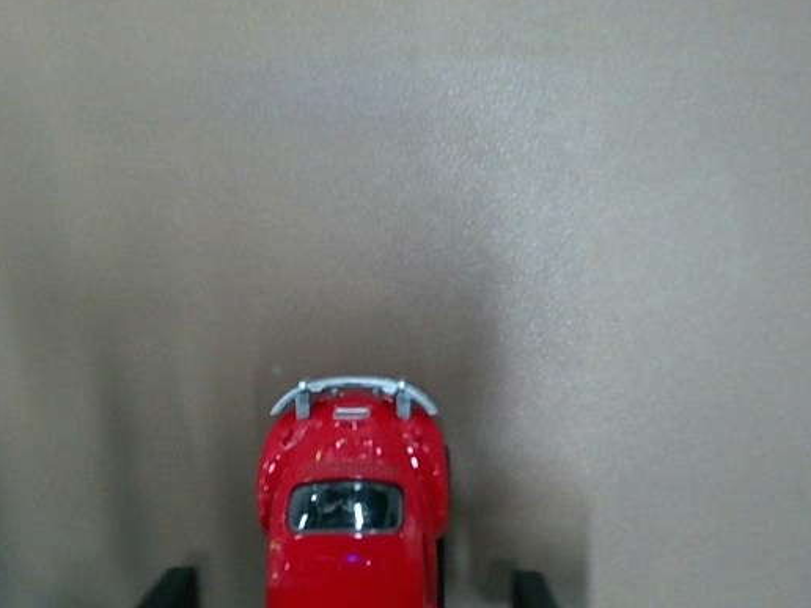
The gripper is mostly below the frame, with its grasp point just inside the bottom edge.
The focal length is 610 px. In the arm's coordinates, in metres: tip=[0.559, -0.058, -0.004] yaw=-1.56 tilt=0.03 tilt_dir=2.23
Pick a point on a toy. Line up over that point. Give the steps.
Toy: pixel (352, 597)
Spot straight below the gripper: (361, 592)
Gap right in the picture: about 0.002 m
Gap up in the picture: about 0.022 m
Picture right, in the arm's axes = (cos(yaw), sin(yaw)) = (cos(-1.56), sin(-1.56)) = (0.011, -1.000)
Picture up, in the arm's axes = (-sin(yaw), cos(yaw)) = (1.000, 0.011)
Move = gap right * picture right + gap up * picture up = 0.002 * (0.011, -1.000) + 0.022 * (1.000, 0.011) = (0.022, -0.002) m
Goal = tip + move = (0.559, -0.058) + (0.022, -0.002) = (0.581, -0.060) m
Length of the move = sqrt(0.022^2 + (-0.002)^2) = 0.022 m
Lined up before the move (within 0.02 m)? 0.022 >= 0.02, so no
